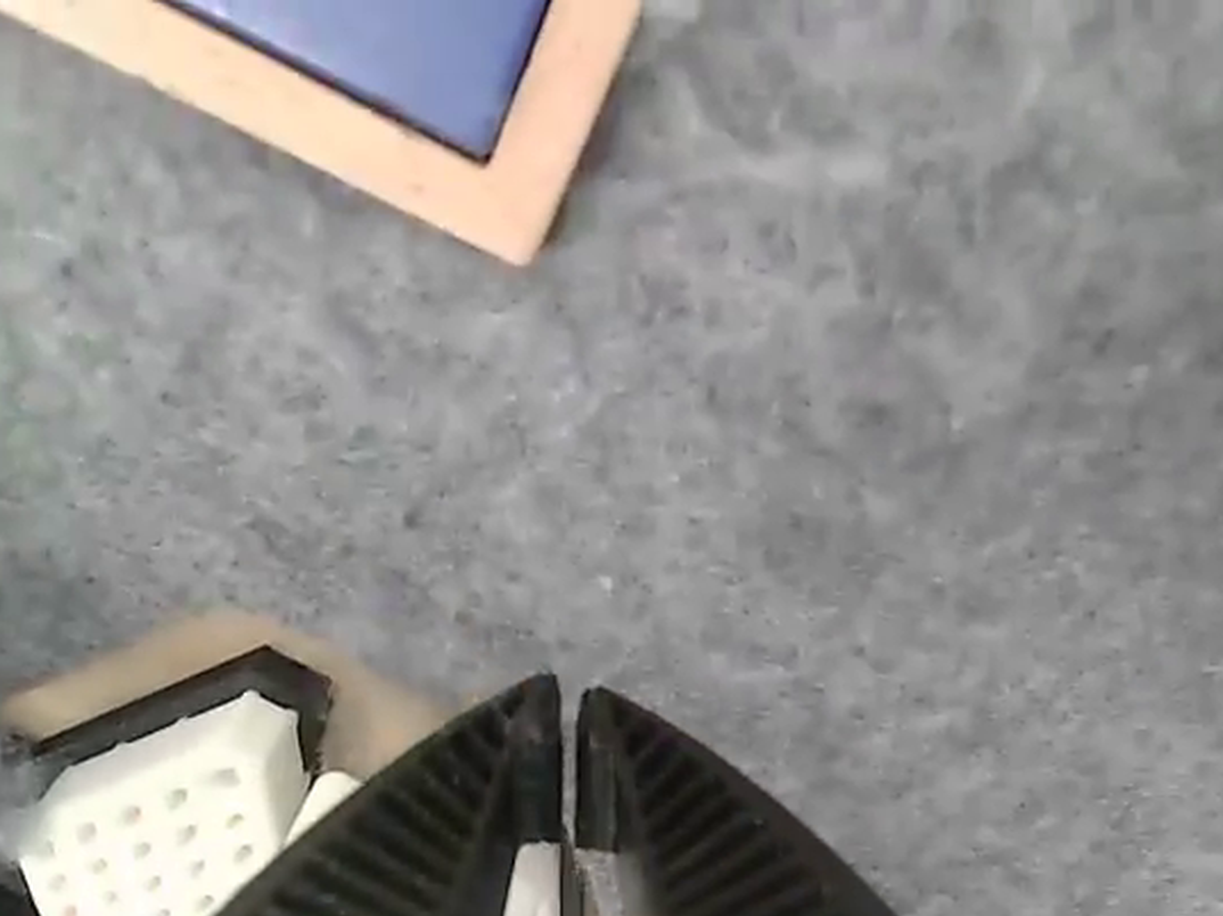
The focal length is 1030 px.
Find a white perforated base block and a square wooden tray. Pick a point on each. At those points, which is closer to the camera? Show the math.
White perforated base block: at (153, 830), depth: about 18.5 cm
Square wooden tray: at (497, 203), depth: about 13.2 cm
Comparison: 13.2 < 18.5
Answer: square wooden tray
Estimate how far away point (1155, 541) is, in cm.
15.7
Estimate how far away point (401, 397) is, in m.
0.154
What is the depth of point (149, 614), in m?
0.178
